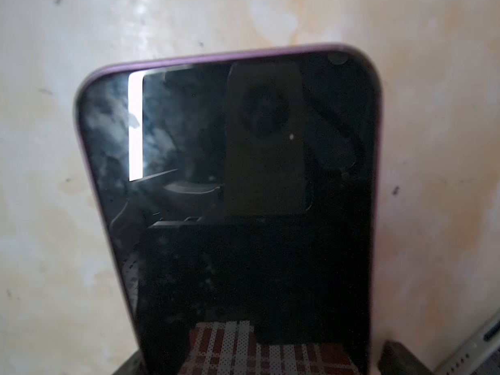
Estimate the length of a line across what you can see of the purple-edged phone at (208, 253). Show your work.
Real size ~ 7.1 cm
Opposite edges: (113, 255), (371, 252)
Apparent size = sqrt((371 - 113)**2 + (255 - 252)**2) = 258 px
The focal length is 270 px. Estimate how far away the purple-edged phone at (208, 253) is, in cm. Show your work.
Distance = focal length * real size / apparent size = 270 * 7.1 / 258 = 7.4 cm
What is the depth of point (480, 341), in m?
0.088
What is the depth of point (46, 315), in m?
0.088
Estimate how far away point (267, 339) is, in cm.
8.3
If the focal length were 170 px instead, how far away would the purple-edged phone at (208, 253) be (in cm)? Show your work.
Distance = focal length * real size / apparent size = 170 * 7.1 / 258 = 4.7 cm
